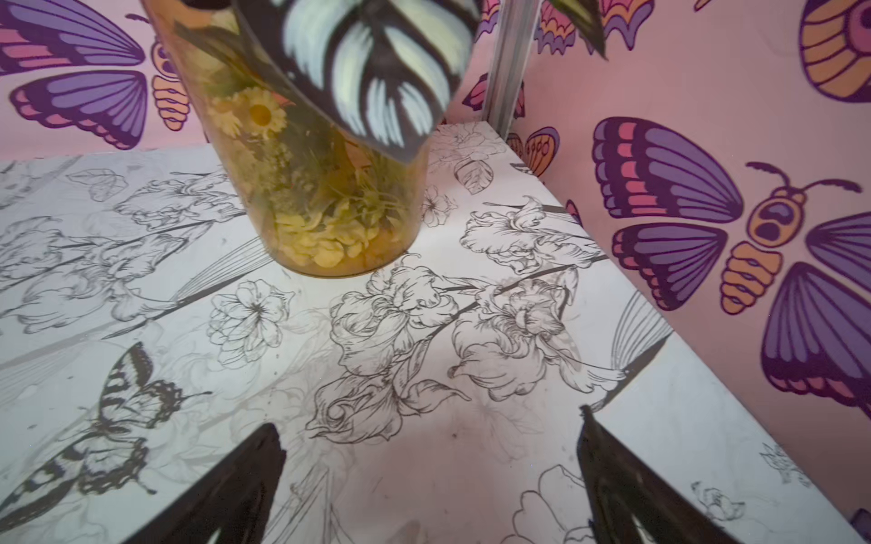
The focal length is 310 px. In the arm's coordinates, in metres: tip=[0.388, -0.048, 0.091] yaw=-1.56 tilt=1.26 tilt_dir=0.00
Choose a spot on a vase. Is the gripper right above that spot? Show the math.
Vase: pixel (320, 189)
Going straight down, the gripper lands at: (421, 500)
Error right in the image: about -0.071 m
Error up in the image: about 0.135 m
Image right, in the arm's axes = (cos(yaw), sin(yaw)) = (cos(-1.56), sin(-1.56)) = (0.011, -1.000)
Image up, in the arm's axes = (-sin(yaw), cos(yaw)) = (1.000, 0.011)
Move = error right * image right + error up * image up = -0.071 * (0.011, -1.000) + 0.135 * (1.000, 0.011) = (0.134, 0.072) m
New position = tip + move = (0.388, -0.048) + (0.134, 0.072) = (0.522, 0.024) m
Length of the move = sqrt(0.134^2 + 0.072^2) = 0.152 m
Lined up (within 0.02 m)? 0.152 >= 0.02, so no
